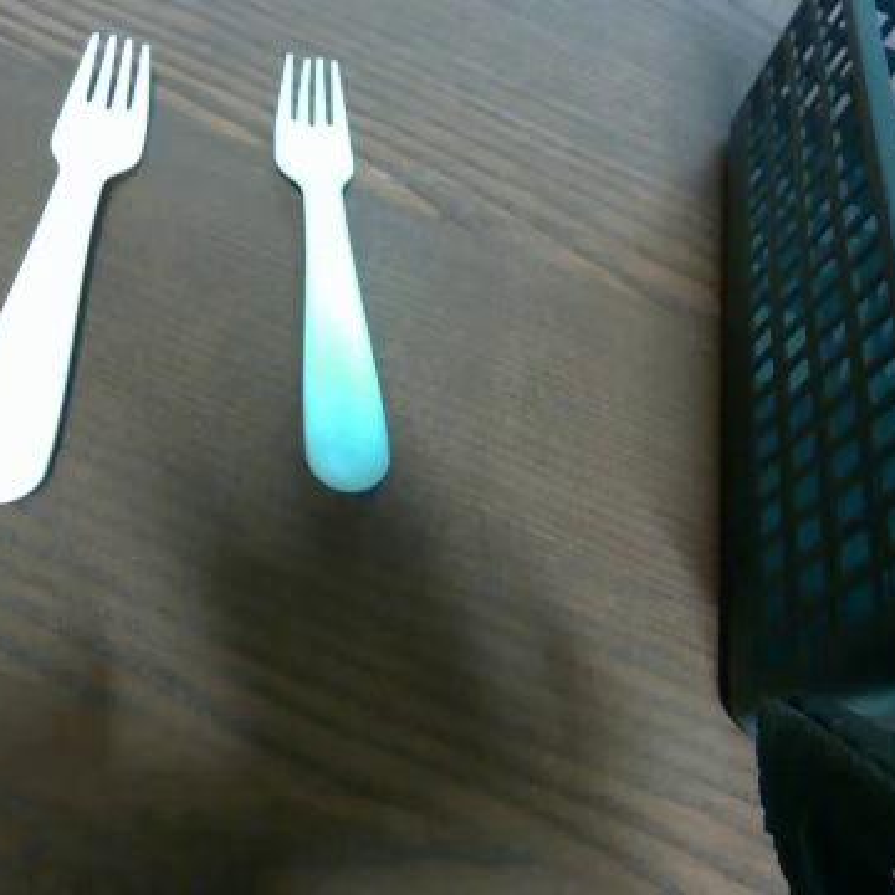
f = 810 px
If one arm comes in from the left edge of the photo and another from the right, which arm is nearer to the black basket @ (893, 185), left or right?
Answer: Right.
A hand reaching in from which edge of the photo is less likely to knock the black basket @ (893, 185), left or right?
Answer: Left.
